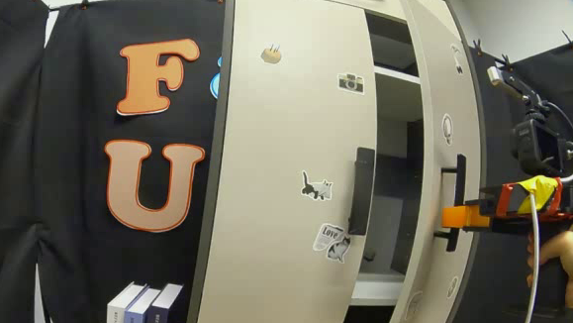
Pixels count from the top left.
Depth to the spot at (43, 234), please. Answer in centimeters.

The camera is separated from the spot at (43, 234) by 87.2cm.

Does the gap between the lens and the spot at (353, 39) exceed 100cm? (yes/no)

No.

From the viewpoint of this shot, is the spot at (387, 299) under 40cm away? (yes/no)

No.

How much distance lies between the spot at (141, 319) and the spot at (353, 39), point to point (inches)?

Measured in 3D, the distance from the spot at (141, 319) to the spot at (353, 39) is 29.4in.

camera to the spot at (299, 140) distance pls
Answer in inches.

Looking through the camera, the spot at (299, 140) is about 21.1in away.

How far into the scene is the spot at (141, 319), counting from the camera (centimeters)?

Along the camera's viewing axis, the spot at (141, 319) is 48.4cm out.

